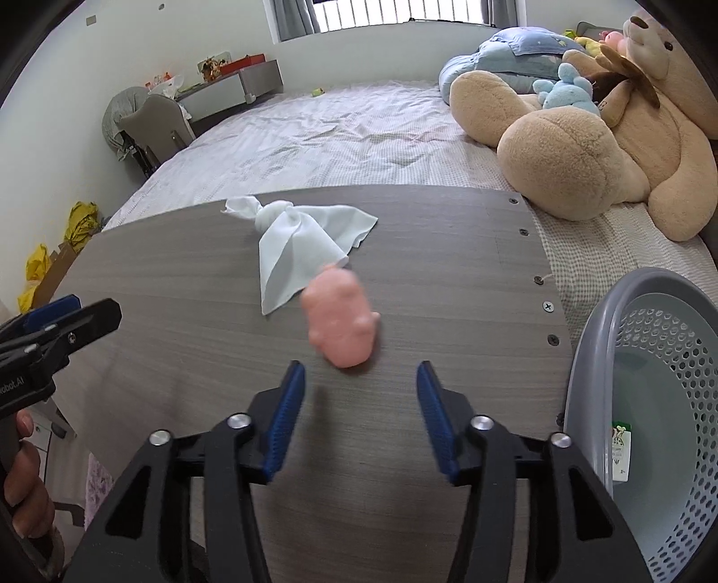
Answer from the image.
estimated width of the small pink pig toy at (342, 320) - 3 centimeters
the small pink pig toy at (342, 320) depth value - 13 centimeters
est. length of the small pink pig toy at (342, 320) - 5 centimeters
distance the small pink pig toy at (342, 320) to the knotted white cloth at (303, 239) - 8 centimeters
